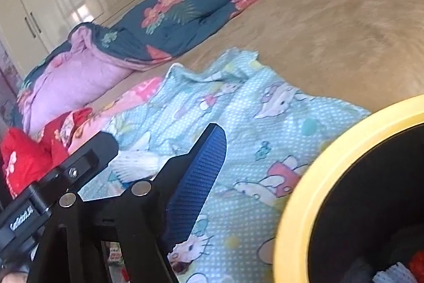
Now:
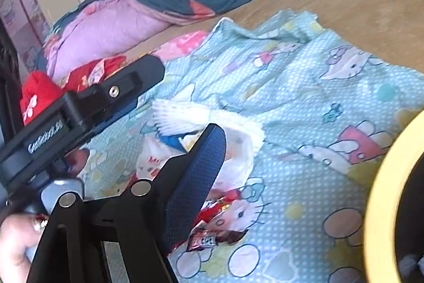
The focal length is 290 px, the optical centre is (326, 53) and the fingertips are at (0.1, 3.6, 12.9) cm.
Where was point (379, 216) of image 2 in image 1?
[288, 246]
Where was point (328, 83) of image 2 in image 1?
[260, 121]
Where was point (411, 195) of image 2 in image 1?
[328, 224]
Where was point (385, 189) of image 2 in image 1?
[294, 222]
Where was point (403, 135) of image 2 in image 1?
[312, 170]
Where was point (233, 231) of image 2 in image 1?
[184, 263]
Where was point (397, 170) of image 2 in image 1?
[307, 203]
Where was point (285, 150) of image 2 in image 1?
[225, 187]
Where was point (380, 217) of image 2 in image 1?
[289, 247]
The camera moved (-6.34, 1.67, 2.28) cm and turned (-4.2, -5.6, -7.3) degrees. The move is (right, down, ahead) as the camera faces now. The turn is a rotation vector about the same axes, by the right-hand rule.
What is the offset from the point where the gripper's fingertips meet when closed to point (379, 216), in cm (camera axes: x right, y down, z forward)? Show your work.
Same point in image 1: (288, 246)
Lens distortion: too large to triangulate
Depth by eye ≈ 16.9 cm
Right of the camera ≈ 3.6 cm
Down from the camera ≈ 10.9 cm
From the fingertips = (right, down, depth) - fingertips = (3.6, 10.9, 16.9) - (0.1, 3.6, 12.9) = (3.5, 7.3, 4.0) cm
If I closed now, would that point be between the fingertips? no
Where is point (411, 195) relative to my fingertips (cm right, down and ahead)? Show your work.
Same point in image 1: (328, 224)
Lens distortion: too large to triangulate
Depth by eye ≈ 19.1 cm
Right of the camera ≈ 6.3 cm
Down from the camera ≈ 10.6 cm
From the fingertips = (right, down, depth) - fingertips = (6.3, 10.6, 19.1) - (0.1, 3.6, 12.9) = (6.2, 7.0, 6.2) cm
If I closed now, would that point be between the fingertips? no
